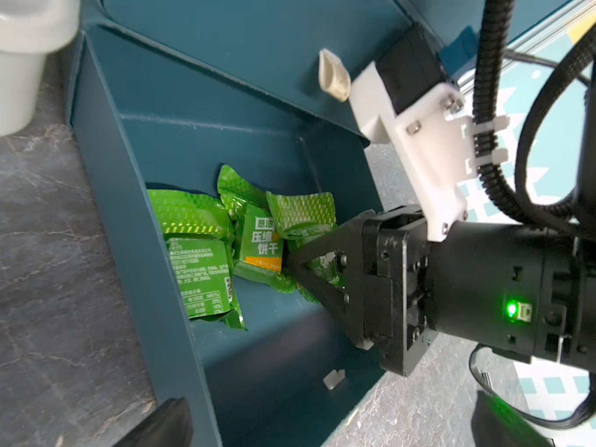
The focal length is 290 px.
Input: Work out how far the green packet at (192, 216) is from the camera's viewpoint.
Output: About 17.4 cm.
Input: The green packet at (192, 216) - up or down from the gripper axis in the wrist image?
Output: Up.
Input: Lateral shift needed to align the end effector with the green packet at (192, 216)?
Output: 7.9 cm to the left.
